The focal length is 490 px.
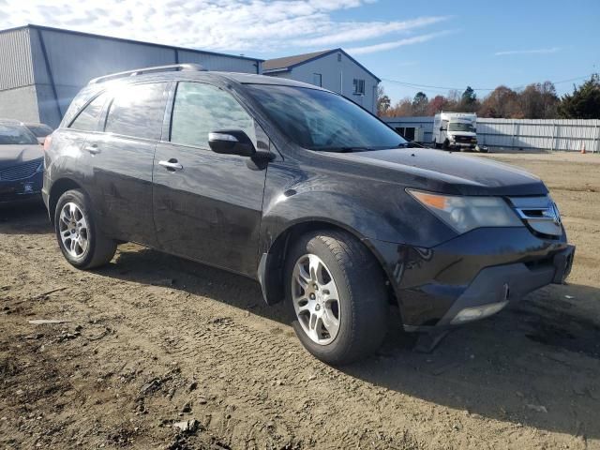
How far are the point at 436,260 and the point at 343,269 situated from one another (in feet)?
1.79

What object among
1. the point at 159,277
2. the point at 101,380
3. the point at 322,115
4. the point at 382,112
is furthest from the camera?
the point at 382,112

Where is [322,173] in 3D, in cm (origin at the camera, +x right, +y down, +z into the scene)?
(15, -33, 318)

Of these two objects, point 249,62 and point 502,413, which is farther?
point 249,62

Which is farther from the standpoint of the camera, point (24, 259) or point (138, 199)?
point (24, 259)

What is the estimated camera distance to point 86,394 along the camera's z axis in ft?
9.24

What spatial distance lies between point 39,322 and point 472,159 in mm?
3534

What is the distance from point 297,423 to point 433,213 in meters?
1.37

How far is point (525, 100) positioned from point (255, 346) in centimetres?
6981

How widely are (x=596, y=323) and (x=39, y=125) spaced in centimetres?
1187

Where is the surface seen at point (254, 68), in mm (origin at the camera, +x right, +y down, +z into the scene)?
(-2605, -8944, 28078)

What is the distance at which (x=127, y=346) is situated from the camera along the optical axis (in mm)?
3414

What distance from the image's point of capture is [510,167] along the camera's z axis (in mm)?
3719

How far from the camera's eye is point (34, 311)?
13.1ft

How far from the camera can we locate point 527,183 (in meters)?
3.18

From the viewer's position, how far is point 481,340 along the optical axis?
3531 mm

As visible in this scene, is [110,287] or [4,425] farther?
[110,287]

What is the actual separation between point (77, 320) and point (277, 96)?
7.76 ft

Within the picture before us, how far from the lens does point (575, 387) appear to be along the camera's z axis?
292 centimetres

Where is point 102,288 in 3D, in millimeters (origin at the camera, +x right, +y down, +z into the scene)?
(-1842, 591, 4574)

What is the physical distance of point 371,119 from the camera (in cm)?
457

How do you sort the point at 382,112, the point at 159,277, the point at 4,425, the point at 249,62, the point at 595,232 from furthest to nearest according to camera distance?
1. the point at 382,112
2. the point at 249,62
3. the point at 595,232
4. the point at 159,277
5. the point at 4,425

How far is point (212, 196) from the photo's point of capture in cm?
369
